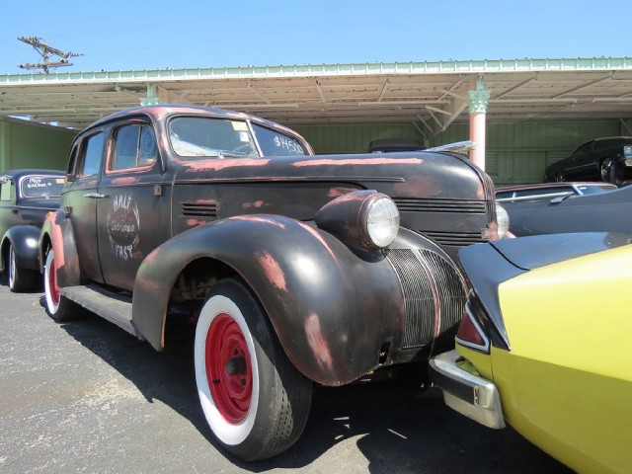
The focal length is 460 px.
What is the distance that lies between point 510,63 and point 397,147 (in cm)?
658

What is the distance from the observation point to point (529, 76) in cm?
1151

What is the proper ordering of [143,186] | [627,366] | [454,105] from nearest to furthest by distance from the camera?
[627,366], [143,186], [454,105]

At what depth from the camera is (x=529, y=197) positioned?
6.17 metres

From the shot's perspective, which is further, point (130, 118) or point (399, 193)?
point (130, 118)

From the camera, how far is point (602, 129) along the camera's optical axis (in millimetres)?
18000

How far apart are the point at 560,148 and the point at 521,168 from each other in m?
1.60

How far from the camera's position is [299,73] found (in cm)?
1145

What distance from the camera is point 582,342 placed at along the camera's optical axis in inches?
49.8

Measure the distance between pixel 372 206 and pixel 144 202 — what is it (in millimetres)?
1874

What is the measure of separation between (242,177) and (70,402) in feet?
5.56

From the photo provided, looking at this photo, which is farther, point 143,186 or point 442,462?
point 143,186

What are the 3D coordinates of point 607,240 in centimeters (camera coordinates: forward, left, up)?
(189, -119, -1)

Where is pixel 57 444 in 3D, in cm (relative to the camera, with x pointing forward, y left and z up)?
(228, 127, -102)

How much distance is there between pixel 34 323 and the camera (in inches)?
182

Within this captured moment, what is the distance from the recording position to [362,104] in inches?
562

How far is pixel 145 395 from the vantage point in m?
2.87

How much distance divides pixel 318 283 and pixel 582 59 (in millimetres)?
11864

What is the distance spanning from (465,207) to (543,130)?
1810cm

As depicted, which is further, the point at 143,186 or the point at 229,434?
the point at 143,186

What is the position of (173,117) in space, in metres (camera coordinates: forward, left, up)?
(3.34, 1.03, 0.86)

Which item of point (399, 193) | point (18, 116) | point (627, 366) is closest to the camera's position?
point (627, 366)

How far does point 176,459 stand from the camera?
2.13m
